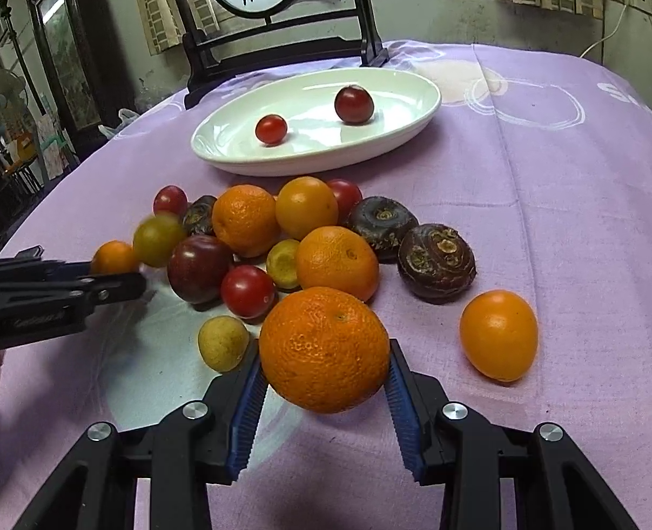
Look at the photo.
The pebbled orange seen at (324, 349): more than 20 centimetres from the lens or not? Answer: no
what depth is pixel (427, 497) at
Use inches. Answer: 4 inches
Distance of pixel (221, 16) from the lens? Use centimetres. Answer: 98 centimetres
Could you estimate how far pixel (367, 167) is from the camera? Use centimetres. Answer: 26 centimetres
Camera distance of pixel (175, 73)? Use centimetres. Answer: 125 centimetres
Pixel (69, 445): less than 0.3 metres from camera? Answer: yes
